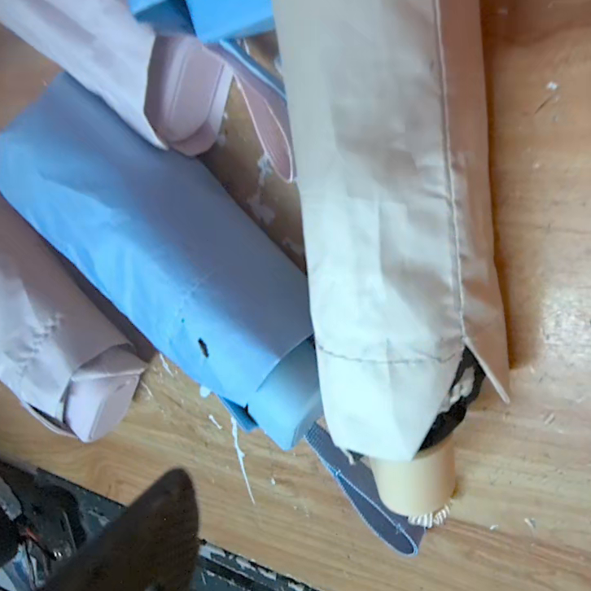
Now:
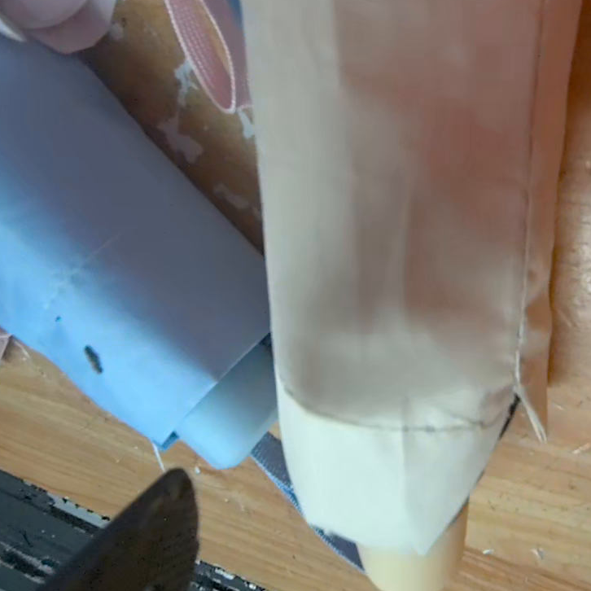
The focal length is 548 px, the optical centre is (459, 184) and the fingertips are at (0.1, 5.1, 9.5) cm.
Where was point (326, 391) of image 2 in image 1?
[339, 339]
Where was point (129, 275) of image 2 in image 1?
[227, 290]
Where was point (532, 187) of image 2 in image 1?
[455, 199]
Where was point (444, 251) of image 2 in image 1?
[402, 239]
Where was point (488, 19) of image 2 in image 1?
[412, 103]
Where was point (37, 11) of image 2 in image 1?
[175, 131]
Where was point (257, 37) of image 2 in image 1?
[295, 125]
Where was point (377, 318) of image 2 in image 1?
[366, 286]
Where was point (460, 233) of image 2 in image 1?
[411, 227]
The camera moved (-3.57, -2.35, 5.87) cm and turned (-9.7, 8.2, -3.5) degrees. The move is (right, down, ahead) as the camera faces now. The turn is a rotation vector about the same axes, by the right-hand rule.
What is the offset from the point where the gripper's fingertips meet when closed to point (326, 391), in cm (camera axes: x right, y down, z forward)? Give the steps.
Same point in image 1: (339, 339)
Lens distortion: small
With the camera's turn undone = (339, 339) rotated by (9.7, -8.2, 3.5) degrees = (252, 237)
Shift in y = 237 - 391 = -154 px
Pixels from centre = 237 - 184 = 53 px
Depth = (focal length · move down - pixels from centre · move ahead) / shift = (548 · (-2.35) - 53 · 5.87) / (-154) = (-1287.8 - 311.11) / (-154) = -1598.91 / (-154) = 10.4 cm
Right of the camera ≈ -2.5 cm
Down from the camera ≈ 3.7 cm
Offset = (right, down, depth) - fingertips = (-2.5, 3.7, 10.4) - (0.1, 5.1, 9.5) = (-2.6, -1.4, 0.9) cm
Between the fingers? maybe
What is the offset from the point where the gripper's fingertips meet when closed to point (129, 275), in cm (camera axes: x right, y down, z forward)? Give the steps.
Same point in image 1: (227, 290)
Lens distortion: small
With the camera's turn undone = (227, 290) rotated by (9.7, -8.2, 3.5) degrees = (129, 183)
Shift in y = 183 - 275 = -92 px
Pixels from centre = 183 - 184 = -1 px
Depth = (focal length · move down - pixels from centre · move ahead) / shift = (548 · (-2.35) - (-1) · 5.87) / (-92) = (-1287.8 - (-5.87)) / (-92) = -1281.93 / (-92) = 13.9 cm
Right of the camera = (x - centre x) · depth / focal length = (129 - 459) · 13.9 / 548 = -8.4 cm
Down from the camera = (y - centre y) · depth / focal length = (275 - 184) · 13.9 / 548 = 2.3 cm
Offset = (right, down, depth) - fingertips = (-8.4, 2.3, 13.9) - (0.1, 5.1, 9.5) = (-8.5, -2.8, 4.4) cm
Between the fingers? no
